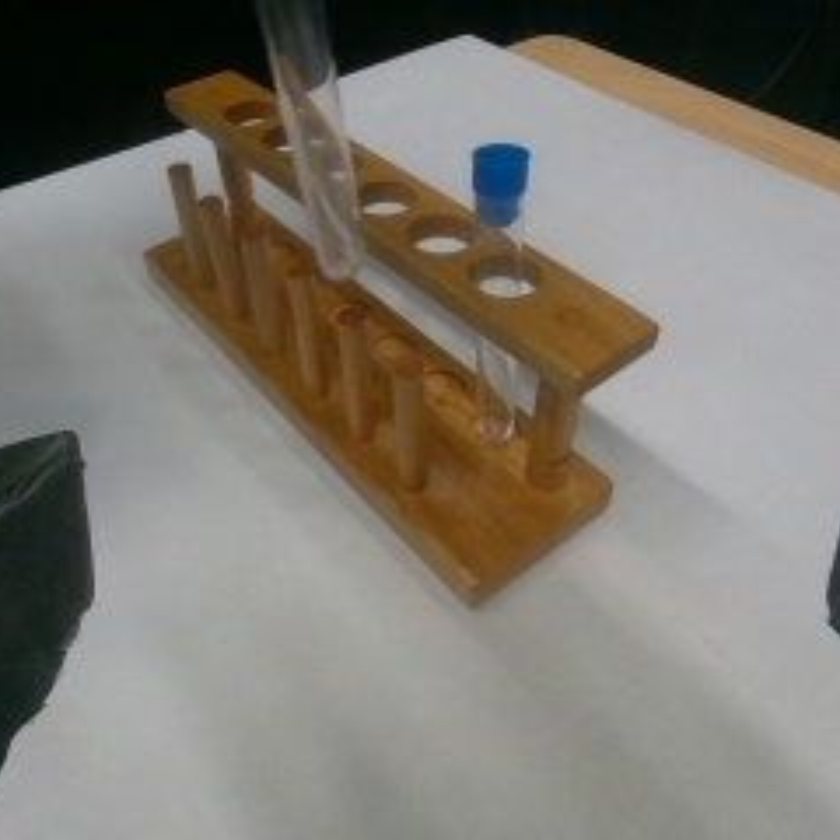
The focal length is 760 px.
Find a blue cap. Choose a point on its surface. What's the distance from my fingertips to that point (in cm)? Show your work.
Where the fingertips would meet: at (440, 463), depth ≈ 11.2 cm
Blue cap: at (502, 159), depth ≈ 21.1 cm
Ahead = object depth − fingertip depth = 21.1 − 11.2 = 9.9 cm
Right of the fingertips ≈ 2.5 cm
Down from the fingertips ≈ -7.9 cm
Straight-line distance = √(ahead² + right² + down²) = √(9.9² + 2.5² + (-7.9)²) = 12.9 cm
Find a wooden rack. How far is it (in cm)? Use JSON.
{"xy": [481, 498], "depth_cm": 26.4}
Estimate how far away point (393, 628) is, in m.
0.247
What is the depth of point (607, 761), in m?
0.216
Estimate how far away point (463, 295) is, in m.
0.228
